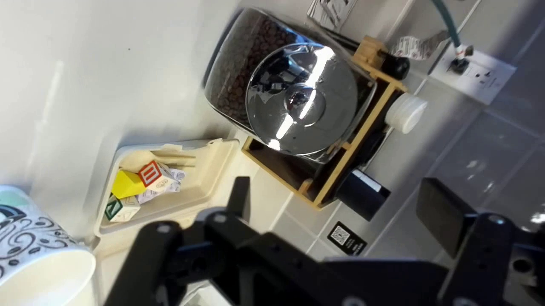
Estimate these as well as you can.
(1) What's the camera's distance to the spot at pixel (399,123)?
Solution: It's 20.8 in away.
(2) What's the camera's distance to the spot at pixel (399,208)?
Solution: It's 24.4 in away.
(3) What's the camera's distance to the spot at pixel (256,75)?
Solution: It's 13.9 in away.
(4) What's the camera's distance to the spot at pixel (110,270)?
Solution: It's 19.3 in away.
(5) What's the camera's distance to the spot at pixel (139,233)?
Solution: It's 4.1 in away.
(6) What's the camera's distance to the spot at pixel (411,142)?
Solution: It's 23.6 in away.
